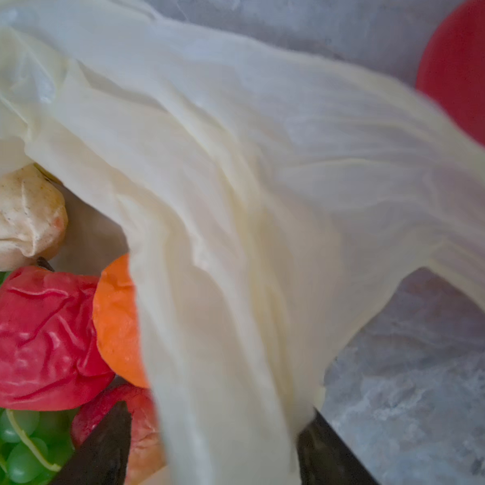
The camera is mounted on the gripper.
If a tool must reach the wrinkled red fruit located at (x=37, y=366) from the side not facing the orange located at (x=115, y=315), is that right or left, from the camera's view?
1: right
2: left

2

Which way would a fan aimed from the orange located at (x=115, y=315) at the wrinkled red fruit located at (x=37, y=366) push the air, left or right as seen by the camera?
1: left
2: right

1

